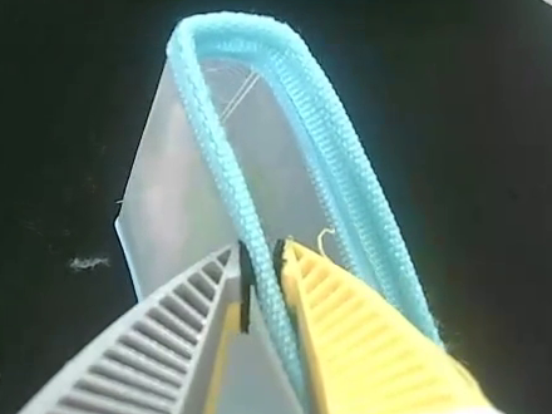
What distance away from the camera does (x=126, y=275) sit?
312 millimetres

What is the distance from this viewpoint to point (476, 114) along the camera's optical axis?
0.434 m

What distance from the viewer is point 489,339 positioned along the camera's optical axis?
1.272ft

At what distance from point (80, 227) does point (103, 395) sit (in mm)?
234

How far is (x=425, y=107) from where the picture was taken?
0.418 meters

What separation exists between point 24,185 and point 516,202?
0.336 metres

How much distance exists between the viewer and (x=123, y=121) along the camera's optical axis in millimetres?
332

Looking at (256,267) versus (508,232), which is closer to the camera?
(256,267)

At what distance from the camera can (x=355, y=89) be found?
0.398 m

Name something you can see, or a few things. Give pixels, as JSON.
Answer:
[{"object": "clear plastic pouch", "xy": [188, 172]}]

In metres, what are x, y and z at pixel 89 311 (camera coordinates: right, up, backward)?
(-0.095, -0.053, -0.302)

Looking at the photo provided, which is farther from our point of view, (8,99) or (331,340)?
(8,99)

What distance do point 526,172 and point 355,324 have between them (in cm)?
38.0

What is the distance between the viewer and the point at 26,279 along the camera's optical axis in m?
0.295

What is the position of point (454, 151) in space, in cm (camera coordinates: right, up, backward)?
(13.3, 4.1, -41.7)

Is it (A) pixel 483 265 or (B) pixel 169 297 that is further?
(A) pixel 483 265

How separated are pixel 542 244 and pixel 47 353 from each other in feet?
1.128

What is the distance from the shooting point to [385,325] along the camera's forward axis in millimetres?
104
